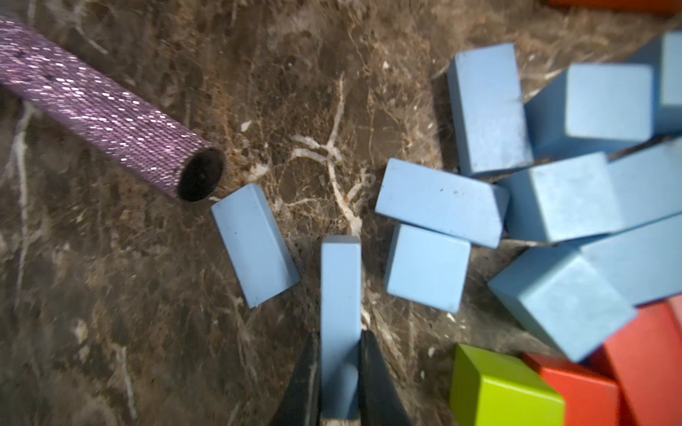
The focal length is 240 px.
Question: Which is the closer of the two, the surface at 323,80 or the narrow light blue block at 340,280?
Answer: The narrow light blue block at 340,280

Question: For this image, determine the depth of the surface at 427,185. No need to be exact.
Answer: ~12 cm

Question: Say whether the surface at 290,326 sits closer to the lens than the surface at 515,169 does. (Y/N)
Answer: N

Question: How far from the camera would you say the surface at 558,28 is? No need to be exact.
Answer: ~13 cm

